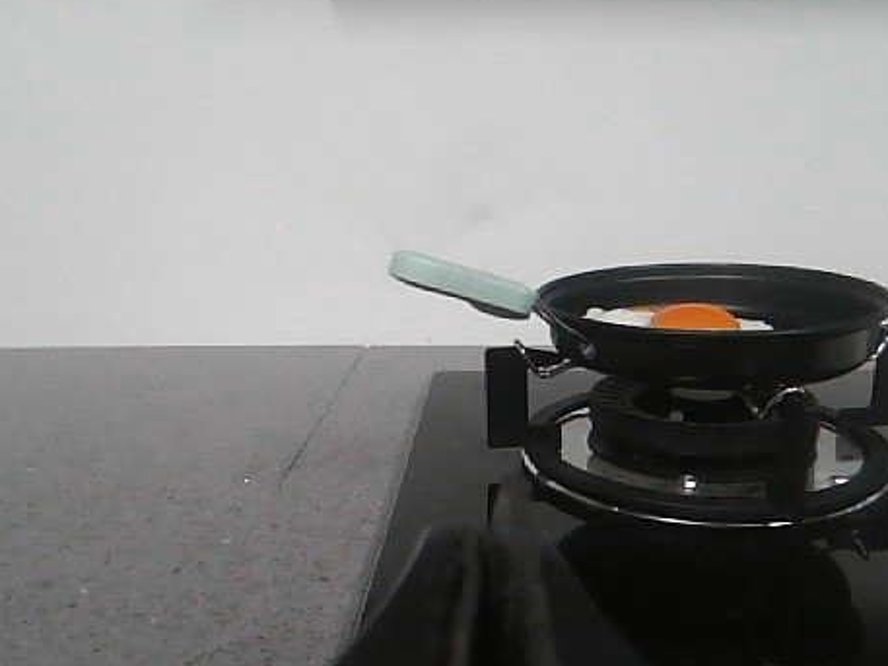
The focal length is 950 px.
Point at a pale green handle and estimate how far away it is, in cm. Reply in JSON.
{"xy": [459, 282], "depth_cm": 37.5}
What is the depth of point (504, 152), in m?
0.703
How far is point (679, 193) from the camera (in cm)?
71.1
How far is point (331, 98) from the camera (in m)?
0.692
